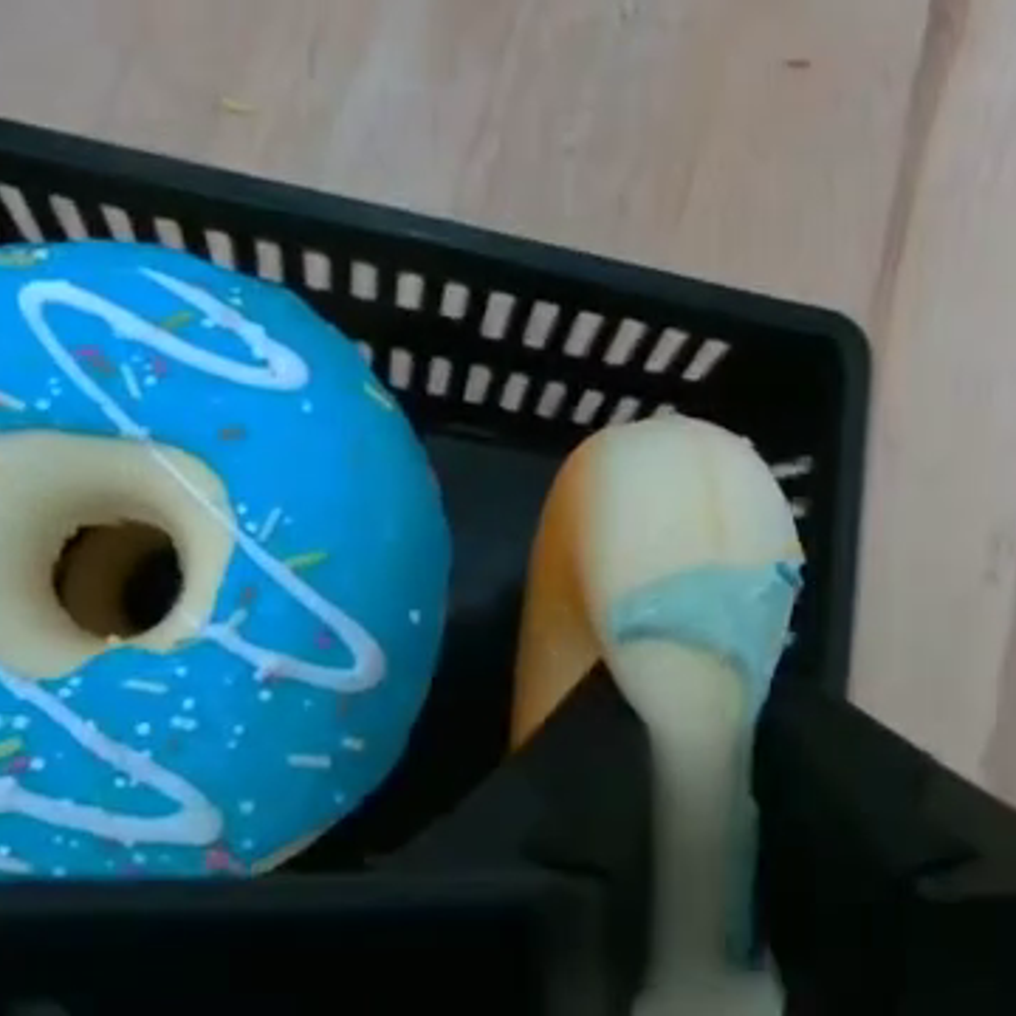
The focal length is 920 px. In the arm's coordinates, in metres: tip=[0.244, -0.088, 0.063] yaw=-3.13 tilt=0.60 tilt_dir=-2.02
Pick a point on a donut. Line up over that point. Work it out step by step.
Donut: at (71, 546)
Spot straight below the gripper: (539, 680)
Error right in the image ≈ -0.073 m
Error up in the image ≈ 0.017 m
Image right, in the arm's axes = (cos(yaw), sin(yaw)) = (cos(-3.13), sin(-3.13)) = (-1.000, -0.012)
Image up, in the arm's axes = (-sin(yaw), cos(yaw)) = (0.012, -1.000)
Move = error right × image right + error up × image up = -0.073 × (-1.000, -0.012) + 0.017 × (0.012, -1.000) = (0.073, -0.016) m
Goal = tip + move = (0.244, -0.088) + (0.073, -0.016) = (0.317, -0.104) m
Distance to move = √(0.073² + (-0.016)²) = 0.075 m
Already lined up (within 0.02 m)? 0.075 ≥ 0.02, so no
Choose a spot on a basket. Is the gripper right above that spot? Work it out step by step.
Basket: at (529, 342)
Spot straight below the gripper: (539, 680)
Error right in the image ≈ -0.010 m
Error up in the image ≈ 0.057 m
Image right, in the arm's axes = (cos(yaw), sin(yaw)) = (cos(-3.13), sin(-3.13)) = (-1.000, -0.012)
Image up, in the arm's axes = (-sin(yaw), cos(yaw)) = (0.012, -1.000)
Move = error right × image right + error up × image up = -0.010 × (-1.000, -0.012) + 0.057 × (0.012, -1.000) = (0.011, -0.057) m
Goal = tip + move = (0.244, -0.088) + (0.011, -0.057) = (0.255, -0.145) m
Distance to move = √(0.011² + (-0.057)²) = 0.058 m
Lined up (within 0.02 m)? 0.058 ≥ 0.02, so no
